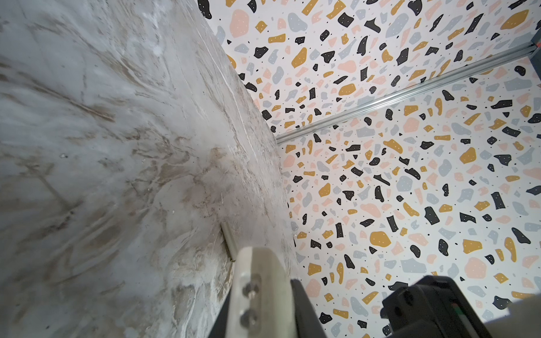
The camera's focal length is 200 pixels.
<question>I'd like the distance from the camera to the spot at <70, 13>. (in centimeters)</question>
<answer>16.9 centimeters</answer>
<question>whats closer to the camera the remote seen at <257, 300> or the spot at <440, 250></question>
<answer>the remote seen at <257, 300></answer>
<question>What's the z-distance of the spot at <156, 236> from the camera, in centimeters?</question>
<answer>18.6 centimeters</answer>
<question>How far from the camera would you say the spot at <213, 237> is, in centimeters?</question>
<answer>27.1 centimeters</answer>
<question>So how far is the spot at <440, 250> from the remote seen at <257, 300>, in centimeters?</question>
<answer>85.5 centimeters</answer>
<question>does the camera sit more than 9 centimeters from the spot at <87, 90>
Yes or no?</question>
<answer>yes</answer>
